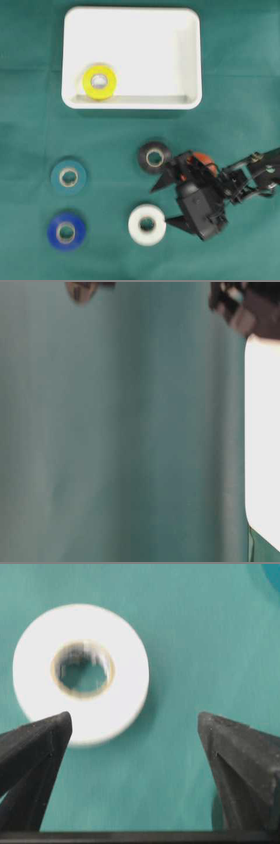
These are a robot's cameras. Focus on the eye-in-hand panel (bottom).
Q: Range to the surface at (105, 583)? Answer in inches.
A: 10.0 inches
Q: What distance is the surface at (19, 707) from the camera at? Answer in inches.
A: 8.7 inches
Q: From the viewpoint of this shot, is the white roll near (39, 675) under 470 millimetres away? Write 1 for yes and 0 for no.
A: 1
